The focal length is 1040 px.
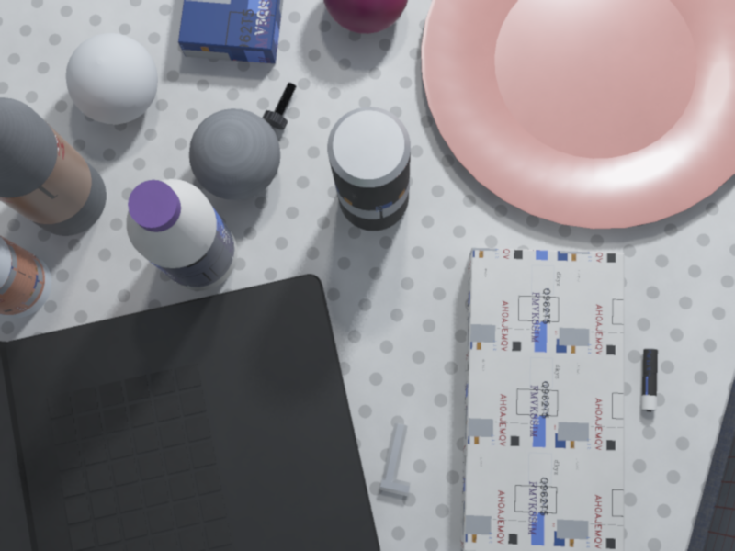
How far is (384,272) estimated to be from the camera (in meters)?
0.775

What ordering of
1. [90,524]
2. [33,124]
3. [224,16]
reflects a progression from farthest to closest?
[224,16] → [90,524] → [33,124]

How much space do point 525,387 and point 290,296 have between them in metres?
0.182

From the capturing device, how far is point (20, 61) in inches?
32.06

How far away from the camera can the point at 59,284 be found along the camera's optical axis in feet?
2.564

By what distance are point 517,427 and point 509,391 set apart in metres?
0.025

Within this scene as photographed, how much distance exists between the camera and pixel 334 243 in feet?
2.560

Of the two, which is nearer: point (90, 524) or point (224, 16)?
point (90, 524)

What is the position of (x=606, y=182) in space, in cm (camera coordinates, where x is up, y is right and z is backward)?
(6.9, 17.8, -77.2)

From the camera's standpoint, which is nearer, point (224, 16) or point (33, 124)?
point (33, 124)

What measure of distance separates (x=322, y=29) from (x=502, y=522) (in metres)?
0.395

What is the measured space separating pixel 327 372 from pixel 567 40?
31.4cm

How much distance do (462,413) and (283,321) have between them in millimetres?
146

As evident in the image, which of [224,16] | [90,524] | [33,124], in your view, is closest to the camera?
[33,124]

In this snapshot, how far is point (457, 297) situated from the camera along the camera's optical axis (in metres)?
0.770

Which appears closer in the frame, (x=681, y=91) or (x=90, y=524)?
(x=90, y=524)

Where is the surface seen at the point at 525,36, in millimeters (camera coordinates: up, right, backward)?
(184, 122, -801)

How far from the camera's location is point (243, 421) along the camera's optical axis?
74.7 centimetres

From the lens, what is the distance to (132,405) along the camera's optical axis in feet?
2.462

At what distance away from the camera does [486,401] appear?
720 mm

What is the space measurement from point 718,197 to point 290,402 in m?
0.353

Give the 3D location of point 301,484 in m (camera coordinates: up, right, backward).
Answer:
(-0.148, -0.047, -0.738)

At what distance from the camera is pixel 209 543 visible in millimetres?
731
